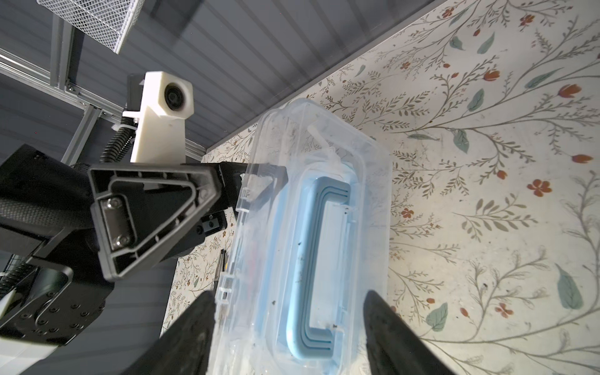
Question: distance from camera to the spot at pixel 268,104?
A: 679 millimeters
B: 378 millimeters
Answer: A

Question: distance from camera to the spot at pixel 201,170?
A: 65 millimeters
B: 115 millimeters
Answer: B

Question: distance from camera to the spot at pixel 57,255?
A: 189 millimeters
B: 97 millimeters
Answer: A

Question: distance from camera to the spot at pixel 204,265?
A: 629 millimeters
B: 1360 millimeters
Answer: A

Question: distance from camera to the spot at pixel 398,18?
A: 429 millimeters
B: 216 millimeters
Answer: A

